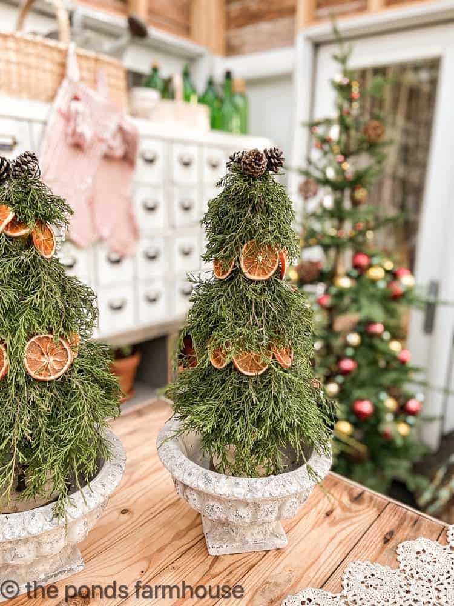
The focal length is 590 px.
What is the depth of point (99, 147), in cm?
174.1
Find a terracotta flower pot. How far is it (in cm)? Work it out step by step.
Position in the image: (126, 372)
Opposite edges: (124, 401), (128, 356)
Size in pixels = sqrt((128 - 124)^2 + (401 - 356)^2) = 45 px
Actual size: about 16.8 cm
Depth = focal length * actual size / size in pixels = 590 * 16.8 / 45 = 220.3 cm
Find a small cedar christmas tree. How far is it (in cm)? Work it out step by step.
Position in the image: (358, 295)
Opposite edges: (340, 49), (379, 489)
Size in pixels = sqrt((379 - 340)^2 + (489 - 49)^2) = 442 px
Actual size: about 132.7 cm
Depth = focal length * actual size / size in pixels = 590 * 132.7 / 442 = 177.1 cm
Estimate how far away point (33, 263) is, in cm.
84.4
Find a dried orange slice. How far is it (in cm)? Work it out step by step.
Position in the image: (47, 357)
Opposite edges: (23, 363), (71, 351)
Size in pixels = sqrt((71 - 23)^2 + (363 - 351)^2) = 49 px
Actual size: about 7.0 cm
Depth = focal length * actual size / size in pixels = 590 * 7.0 / 49 = 84.3 cm
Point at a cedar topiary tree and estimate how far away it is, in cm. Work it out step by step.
Position in the image: (249, 333)
Opposite edges: (247, 151), (254, 474)
Size in pixels = sqrt((254 - 247)^2 + (474 - 151)^2) = 323 px
Actual size: about 49.0 cm
Depth = focal length * actual size / size in pixels = 590 * 49.0 / 323 = 89.5 cm
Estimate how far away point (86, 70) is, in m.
1.701
